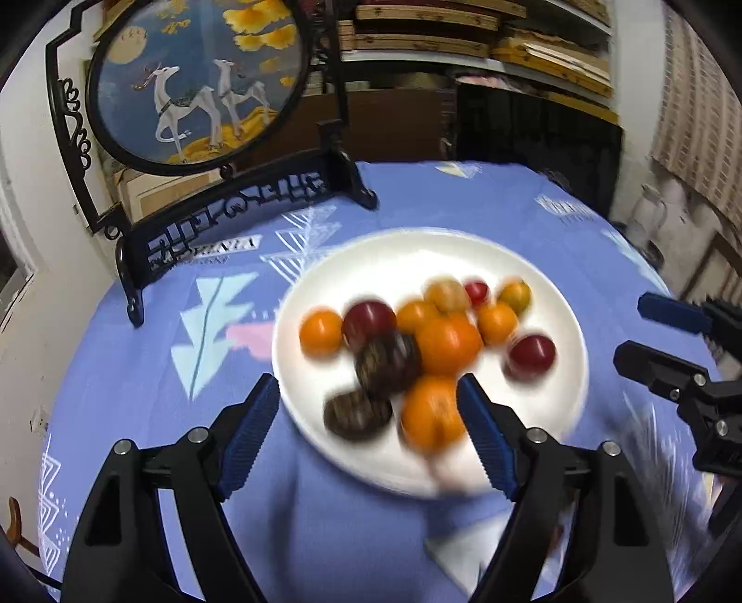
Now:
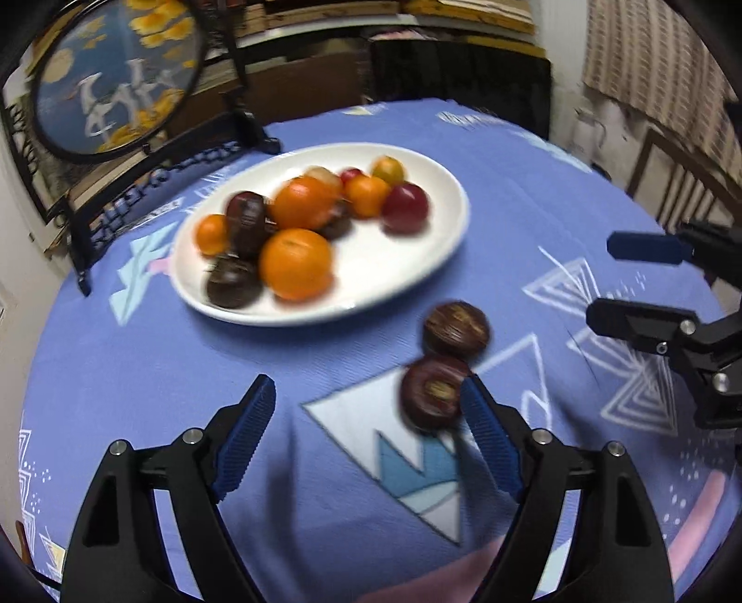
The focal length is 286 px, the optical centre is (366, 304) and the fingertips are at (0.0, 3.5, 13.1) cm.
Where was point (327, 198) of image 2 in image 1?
[473, 344]
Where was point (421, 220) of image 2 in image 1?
[545, 371]
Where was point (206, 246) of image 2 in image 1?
[313, 346]
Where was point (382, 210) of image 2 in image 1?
[510, 349]
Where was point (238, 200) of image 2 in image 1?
[366, 311]
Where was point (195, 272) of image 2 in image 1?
[300, 377]
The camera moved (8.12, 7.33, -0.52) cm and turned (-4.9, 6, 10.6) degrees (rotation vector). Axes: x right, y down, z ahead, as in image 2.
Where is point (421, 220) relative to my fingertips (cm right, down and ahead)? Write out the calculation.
Same point in image 1: (545, 371)
Lens distortion: too large to triangulate
Estimated depth ≈ 20.5 cm
Right of the camera ≈ 4.1 cm
Down from the camera ≈ -6.4 cm
From the fingertips = (right, down, depth) - fingertips = (4.1, -6.4, 20.5) - (0.0, 3.5, 13.1) = (4.1, -9.9, 7.4) cm
Would closing now pinch that exact spot? no
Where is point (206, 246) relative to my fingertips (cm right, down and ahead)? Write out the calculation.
Same point in image 1: (313, 346)
Lens distortion: too large to triangulate
Estimated depth ≈ 20.7 cm
Right of the camera ≈ -13.4 cm
Down from the camera ≈ -4.8 cm
From the fingertips = (right, down, depth) - fingertips = (-13.4, -4.8, 20.7) - (0.0, 3.5, 13.1) = (-13.4, -8.3, 7.6) cm
Would closing now pinch that exact spot? no
